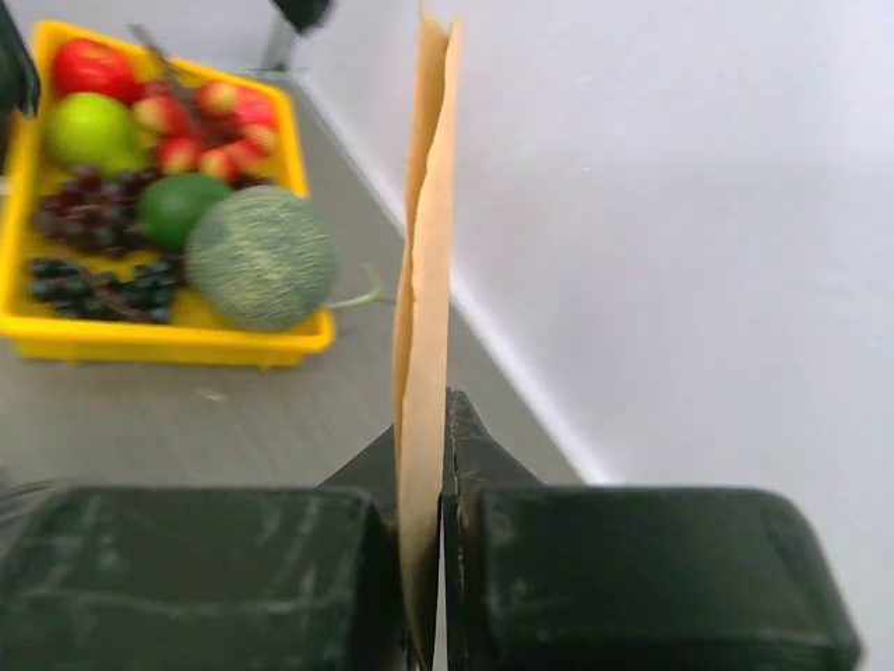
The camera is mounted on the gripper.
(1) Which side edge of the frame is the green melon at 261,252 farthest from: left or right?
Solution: right
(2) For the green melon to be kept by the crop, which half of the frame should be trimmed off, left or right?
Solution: right
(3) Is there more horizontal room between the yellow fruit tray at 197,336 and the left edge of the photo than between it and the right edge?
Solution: no
